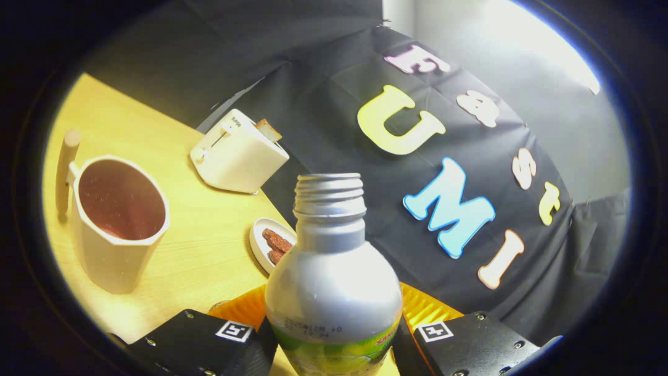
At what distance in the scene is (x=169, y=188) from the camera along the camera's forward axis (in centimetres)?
26.9

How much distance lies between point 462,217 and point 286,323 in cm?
74.4

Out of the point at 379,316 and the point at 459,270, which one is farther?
the point at 459,270

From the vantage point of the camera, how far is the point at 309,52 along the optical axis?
890 millimetres

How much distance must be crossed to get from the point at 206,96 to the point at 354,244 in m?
1.032

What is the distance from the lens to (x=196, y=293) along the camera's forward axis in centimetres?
15.3

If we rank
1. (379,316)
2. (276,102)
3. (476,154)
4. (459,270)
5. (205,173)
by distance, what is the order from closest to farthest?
(379,316) → (205,173) → (459,270) → (476,154) → (276,102)

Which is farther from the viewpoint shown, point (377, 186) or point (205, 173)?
point (377, 186)

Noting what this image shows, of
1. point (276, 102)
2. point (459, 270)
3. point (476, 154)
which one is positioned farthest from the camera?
point (276, 102)

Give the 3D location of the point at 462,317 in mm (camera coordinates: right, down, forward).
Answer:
(61, 69, 62)

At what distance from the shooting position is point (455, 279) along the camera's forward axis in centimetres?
57.1

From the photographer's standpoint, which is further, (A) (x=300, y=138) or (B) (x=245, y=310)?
(A) (x=300, y=138)

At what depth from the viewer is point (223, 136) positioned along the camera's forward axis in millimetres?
368

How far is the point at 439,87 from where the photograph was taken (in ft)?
2.545

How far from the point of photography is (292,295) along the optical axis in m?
0.071

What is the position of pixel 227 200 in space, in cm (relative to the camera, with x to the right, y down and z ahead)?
(-23.7, 2.8, 40.9)

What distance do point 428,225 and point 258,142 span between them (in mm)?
596

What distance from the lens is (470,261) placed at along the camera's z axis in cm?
58.1

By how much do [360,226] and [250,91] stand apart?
1.064 metres

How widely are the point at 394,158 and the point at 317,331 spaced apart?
0.701m

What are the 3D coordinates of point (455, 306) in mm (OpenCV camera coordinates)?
(471, 514, 542)

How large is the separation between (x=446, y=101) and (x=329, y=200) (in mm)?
971

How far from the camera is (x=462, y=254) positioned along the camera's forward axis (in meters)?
0.592
